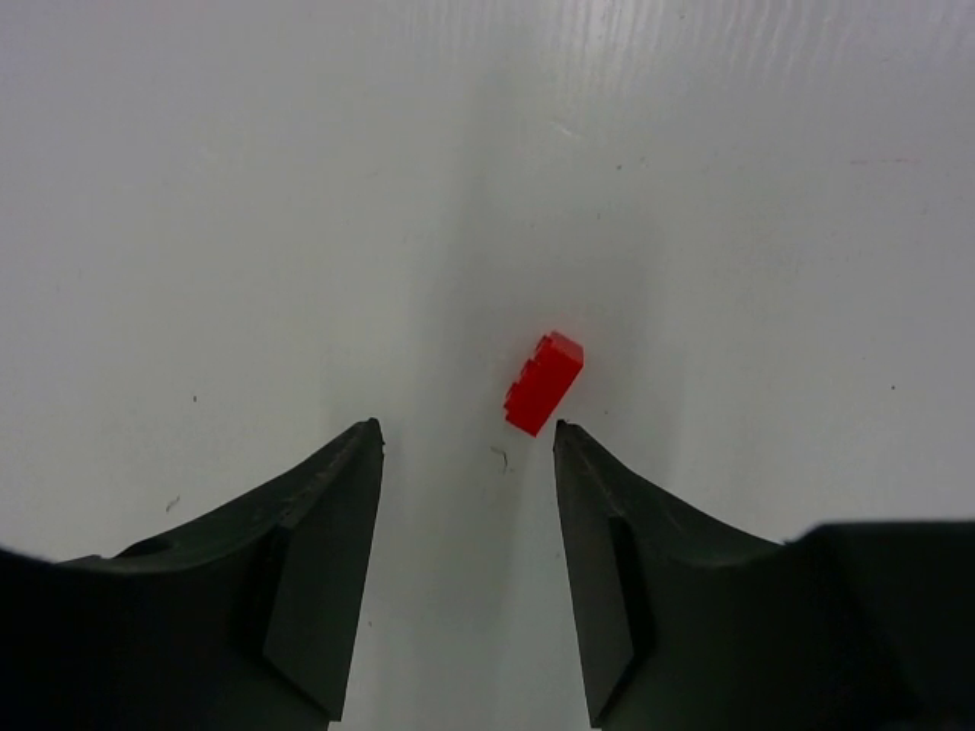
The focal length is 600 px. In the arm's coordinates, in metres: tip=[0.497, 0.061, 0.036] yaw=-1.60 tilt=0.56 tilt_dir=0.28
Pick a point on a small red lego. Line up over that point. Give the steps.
Small red lego: at (550, 372)
Spot straight below the gripper: (485, 402)
Offset right in the image: about 0.019 m
Offset up in the image: about 0.015 m
Image right, in the arm's axes = (cos(yaw), sin(yaw)) = (cos(-1.60), sin(-1.60)) = (-0.029, -1.000)
Image up, in the arm's axes = (-sin(yaw), cos(yaw)) = (1.000, -0.029)
Move = offset right * image right + offset up * image up = 0.019 * (-0.029, -1.000) + 0.015 * (1.000, -0.029) = (0.014, -0.019) m
New position = tip + move = (0.497, 0.061) + (0.014, -0.019) = (0.511, 0.042) m
Length of the move = sqrt(0.014^2 + (-0.019)^2) = 0.024 m
Lined up before the move (within 0.02 m)? 0.024 >= 0.02, so no
